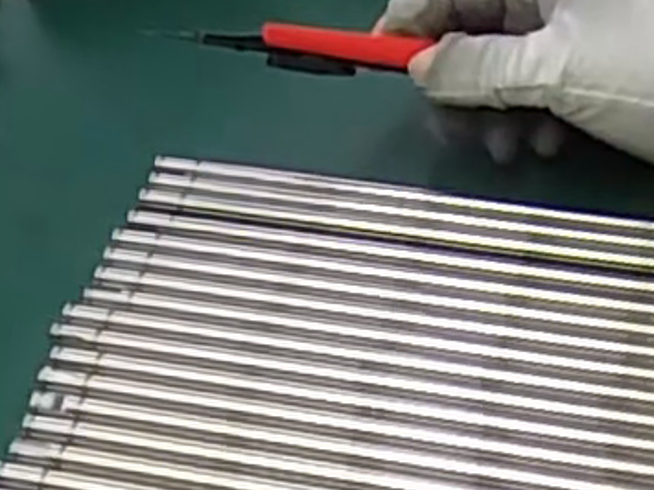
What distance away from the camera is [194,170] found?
1.307ft

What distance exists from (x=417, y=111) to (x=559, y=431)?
0.122m

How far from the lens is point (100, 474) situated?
0.328 m

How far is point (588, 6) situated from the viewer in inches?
13.37

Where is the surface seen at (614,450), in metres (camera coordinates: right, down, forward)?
(0.081, 0.058, 0.313)

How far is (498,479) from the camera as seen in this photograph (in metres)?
0.313

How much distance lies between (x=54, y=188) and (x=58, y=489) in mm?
124

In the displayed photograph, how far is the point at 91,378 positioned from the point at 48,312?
0.032 m

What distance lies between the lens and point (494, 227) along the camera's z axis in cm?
37.1

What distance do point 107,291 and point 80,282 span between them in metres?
0.011

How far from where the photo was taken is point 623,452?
313 millimetres

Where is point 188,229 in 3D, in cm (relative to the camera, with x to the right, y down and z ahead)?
(-4.5, -0.5, 38.3)

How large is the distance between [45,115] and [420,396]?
0.192 m

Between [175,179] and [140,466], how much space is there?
110 millimetres

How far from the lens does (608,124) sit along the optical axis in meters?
0.345

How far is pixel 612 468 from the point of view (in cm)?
31.0

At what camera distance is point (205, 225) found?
384mm

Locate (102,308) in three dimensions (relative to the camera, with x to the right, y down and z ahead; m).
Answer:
(-0.069, 0.020, 0.365)
